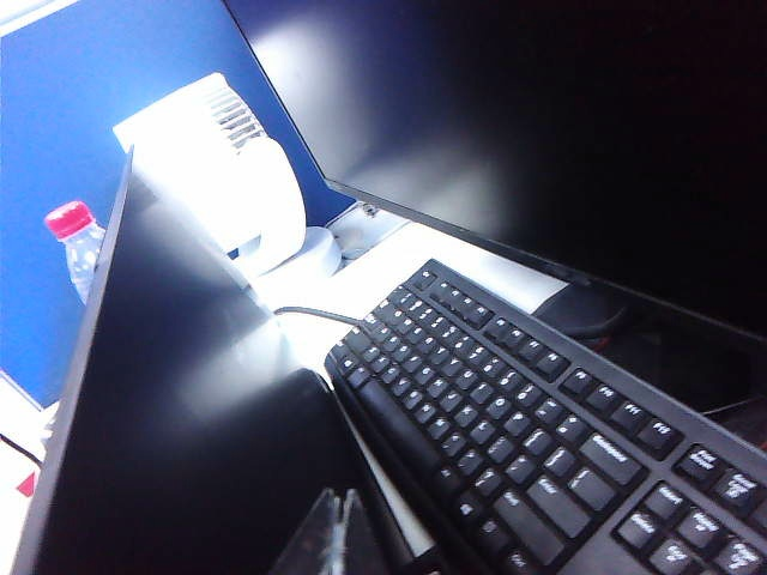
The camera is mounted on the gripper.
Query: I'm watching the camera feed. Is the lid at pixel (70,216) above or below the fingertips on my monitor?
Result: Above
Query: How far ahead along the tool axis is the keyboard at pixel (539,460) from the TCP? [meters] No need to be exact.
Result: 0.16
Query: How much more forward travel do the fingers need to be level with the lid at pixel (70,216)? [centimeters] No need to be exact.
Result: 34
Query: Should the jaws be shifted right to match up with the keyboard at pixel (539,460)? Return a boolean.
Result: True
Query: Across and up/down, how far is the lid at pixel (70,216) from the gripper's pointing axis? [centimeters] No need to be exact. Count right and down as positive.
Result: (-26, 10)
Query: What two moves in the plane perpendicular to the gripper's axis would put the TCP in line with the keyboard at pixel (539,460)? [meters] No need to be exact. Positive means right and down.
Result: (0.09, 0.17)
